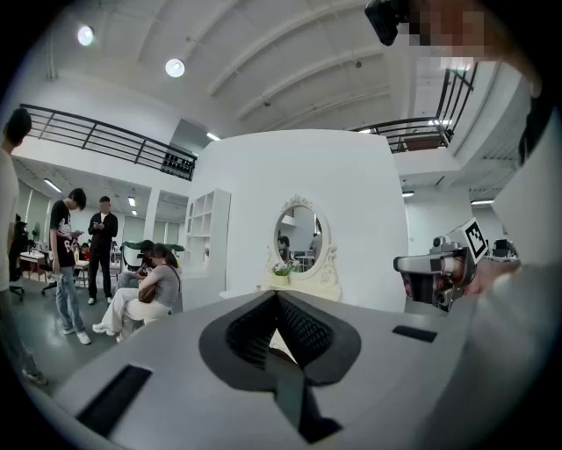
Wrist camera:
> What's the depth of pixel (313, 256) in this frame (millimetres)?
Approx. 1040 millimetres.
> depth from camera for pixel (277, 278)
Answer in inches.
Approx. 41.7 inches.
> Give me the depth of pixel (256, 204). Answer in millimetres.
Approx. 1528 millimetres.
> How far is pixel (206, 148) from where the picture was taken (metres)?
Approx. 3.116 metres.
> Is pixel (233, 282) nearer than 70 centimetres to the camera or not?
Nope.
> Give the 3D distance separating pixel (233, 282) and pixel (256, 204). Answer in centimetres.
Approx. 104.8 centimetres.
